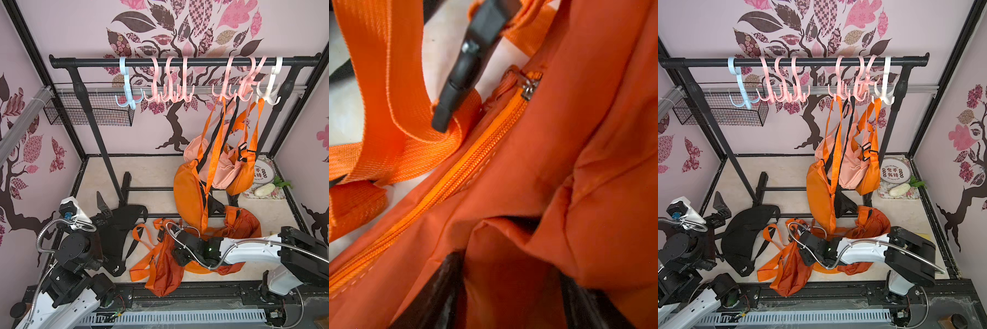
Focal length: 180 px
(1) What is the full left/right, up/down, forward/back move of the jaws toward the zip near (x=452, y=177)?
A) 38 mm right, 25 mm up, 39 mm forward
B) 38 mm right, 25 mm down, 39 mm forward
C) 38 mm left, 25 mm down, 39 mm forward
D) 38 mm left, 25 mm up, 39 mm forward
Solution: D
